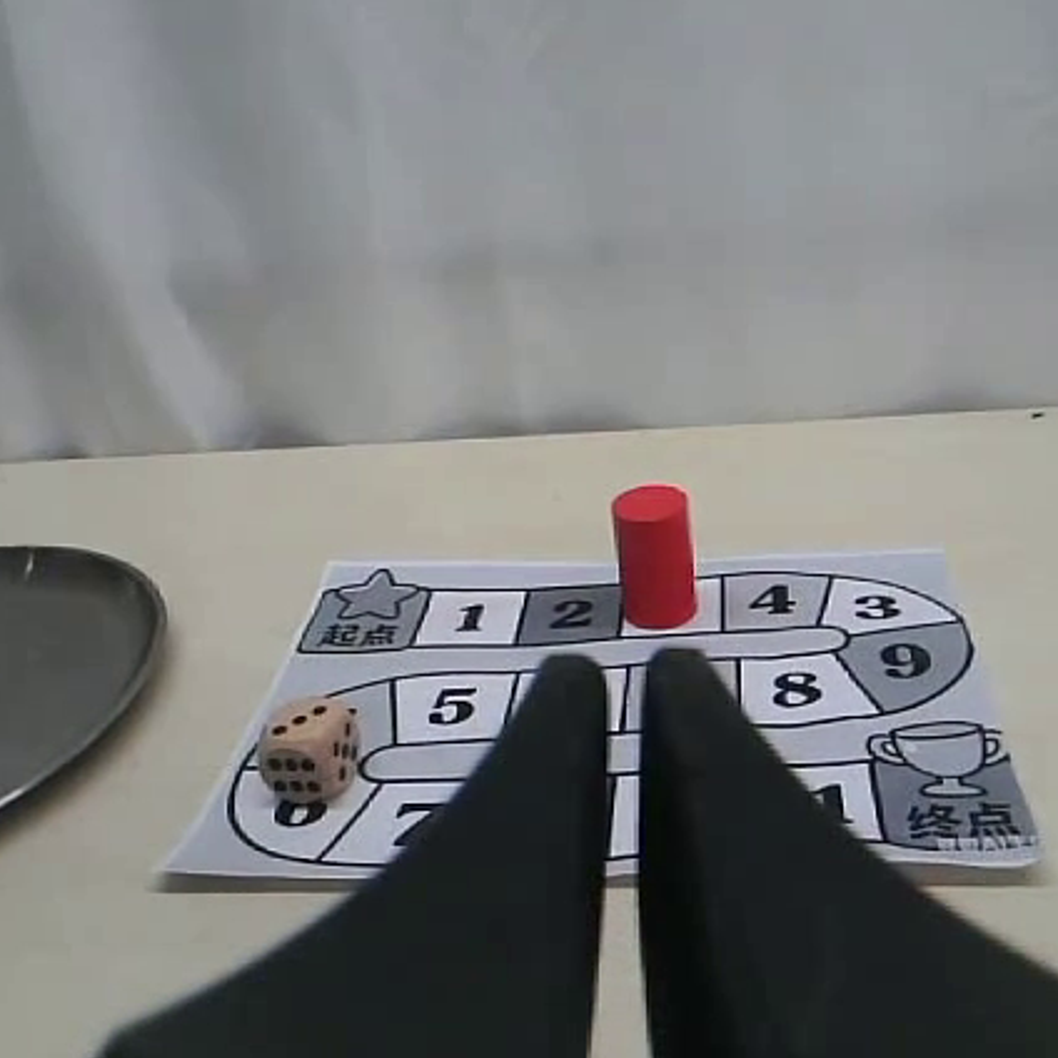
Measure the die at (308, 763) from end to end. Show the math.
Actual span ≈ 3.7 cm
Edge pixels: (308, 699), (308, 802)
Span in the image = 802 − 699 = 103 px
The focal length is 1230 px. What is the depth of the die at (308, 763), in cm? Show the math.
Distance = focal length × actual span / span in the image = 1230 × 3.7 / 103 = 44.2 cm
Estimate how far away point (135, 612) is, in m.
0.588
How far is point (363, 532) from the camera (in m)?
0.657
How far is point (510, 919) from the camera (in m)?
0.070
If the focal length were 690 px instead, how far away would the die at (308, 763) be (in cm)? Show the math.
Distance = focal length × actual span / span in the image = 690 × 3.7 / 103 = 24.8 cm
